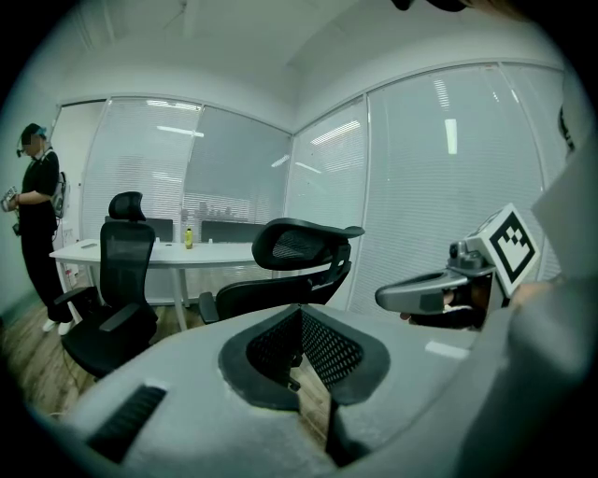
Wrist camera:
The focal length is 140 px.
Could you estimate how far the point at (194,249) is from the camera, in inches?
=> Approximately 44.1 inches.
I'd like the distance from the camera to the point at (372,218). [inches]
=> Close to 38.8 inches.
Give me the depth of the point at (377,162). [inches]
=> 36.8 inches or so.
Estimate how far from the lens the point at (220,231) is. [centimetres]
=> The camera is 146.5 centimetres from the point at (220,231).
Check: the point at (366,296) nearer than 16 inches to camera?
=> Nope.
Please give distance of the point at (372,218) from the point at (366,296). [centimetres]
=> Just about 60.2 centimetres.
